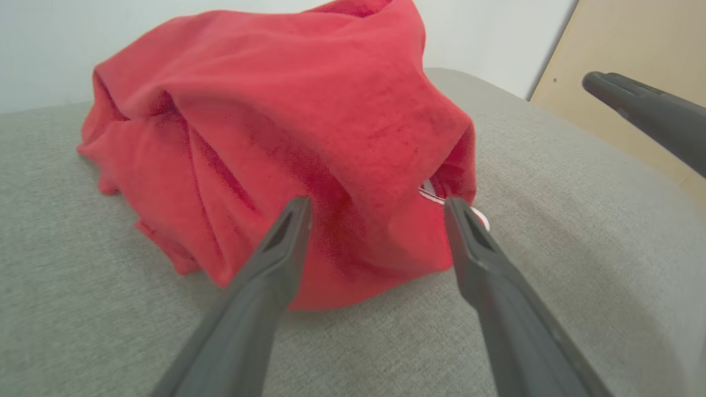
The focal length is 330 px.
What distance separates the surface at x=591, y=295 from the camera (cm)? It's about 23.3 cm away.
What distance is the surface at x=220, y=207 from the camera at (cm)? It's about 13.3 cm away.
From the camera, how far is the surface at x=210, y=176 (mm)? 134 mm.
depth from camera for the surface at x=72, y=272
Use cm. 16.3 cm or so.
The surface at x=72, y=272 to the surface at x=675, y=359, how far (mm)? roughly 361 mm
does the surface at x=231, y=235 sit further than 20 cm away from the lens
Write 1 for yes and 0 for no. 0
